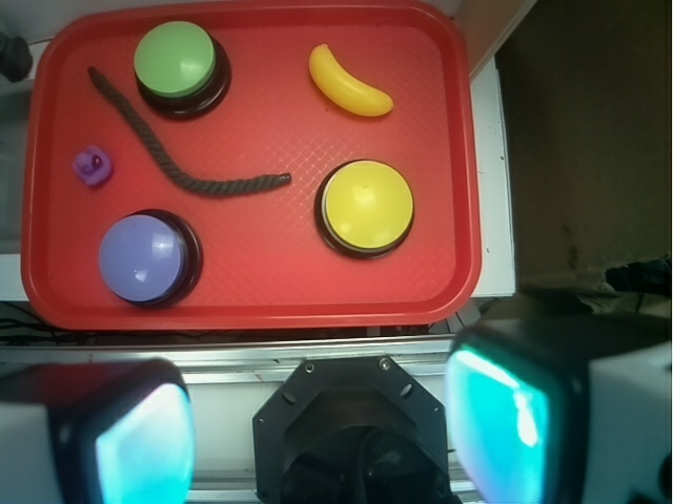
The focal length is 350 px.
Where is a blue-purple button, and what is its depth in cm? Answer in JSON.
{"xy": [147, 257], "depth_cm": 27.0}
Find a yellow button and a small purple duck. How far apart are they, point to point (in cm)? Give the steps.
Yellow button: pixel (365, 207), depth ≈ 28.2 cm
Small purple duck: pixel (93, 165), depth ≈ 29.8 cm
Difference in the image plane ≈ 24.2 cm
Depth difference = 29.8 − 28.2 = 1.6 cm
Total distance = √(difference in the image plane² + depth difference²) = √(24.2² + 1.6²) = 24.3 cm
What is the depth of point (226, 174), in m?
0.312
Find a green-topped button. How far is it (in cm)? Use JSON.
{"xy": [182, 66], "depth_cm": 28.1}
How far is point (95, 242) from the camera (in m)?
0.306
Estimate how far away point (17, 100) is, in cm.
32.5
